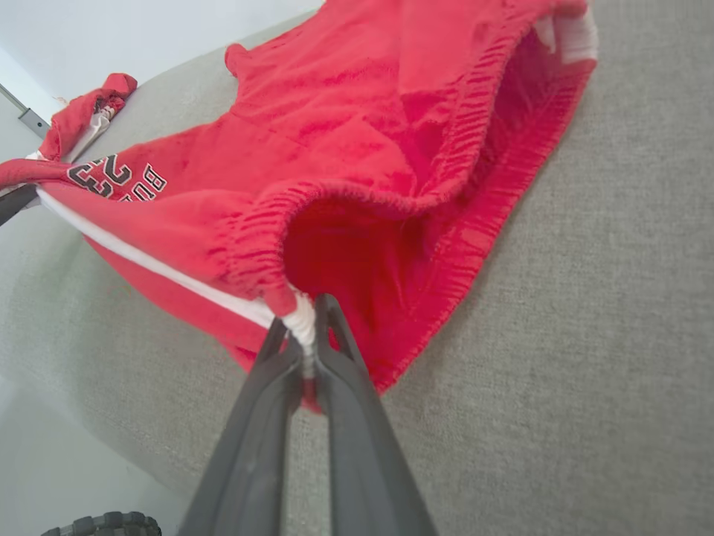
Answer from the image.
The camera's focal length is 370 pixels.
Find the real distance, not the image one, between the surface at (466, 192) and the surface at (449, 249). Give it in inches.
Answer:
Roughly 1.1 in.
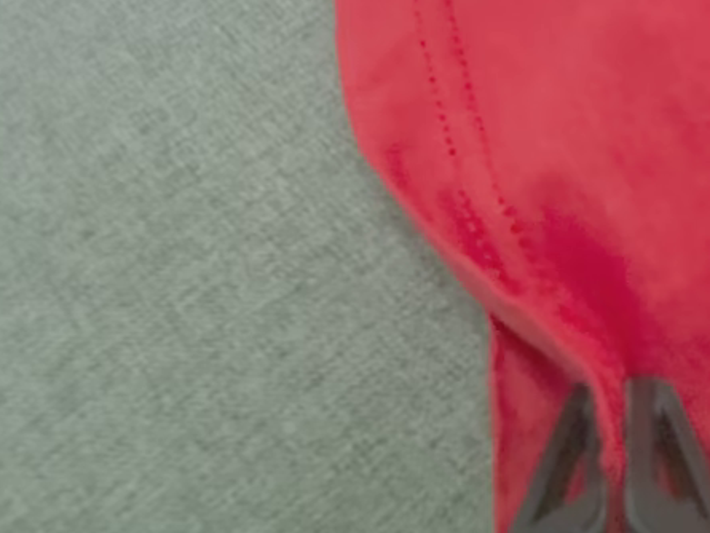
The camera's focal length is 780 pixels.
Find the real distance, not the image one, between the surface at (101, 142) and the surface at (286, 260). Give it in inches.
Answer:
Roughly 1.6 in.
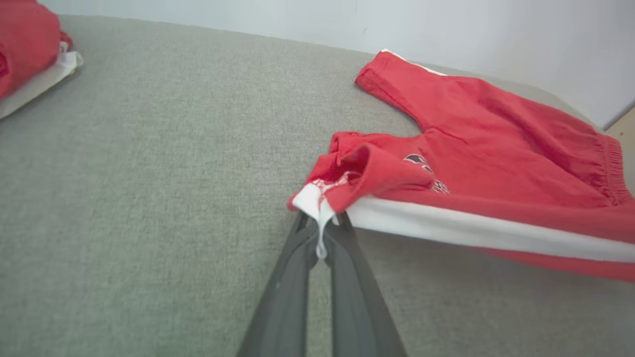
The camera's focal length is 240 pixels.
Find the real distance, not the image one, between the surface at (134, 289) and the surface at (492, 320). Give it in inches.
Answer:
Roughly 8.0 in.
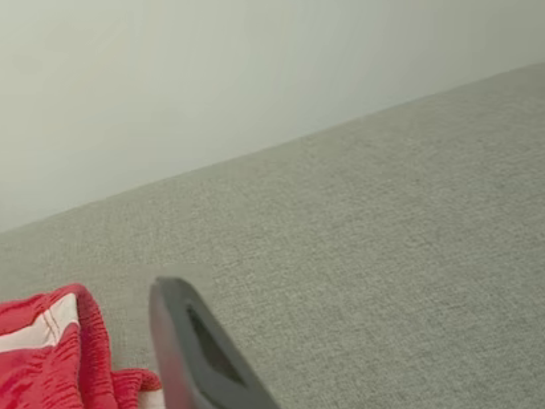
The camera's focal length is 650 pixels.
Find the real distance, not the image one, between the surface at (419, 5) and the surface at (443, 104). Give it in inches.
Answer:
Roughly 7.1 in.
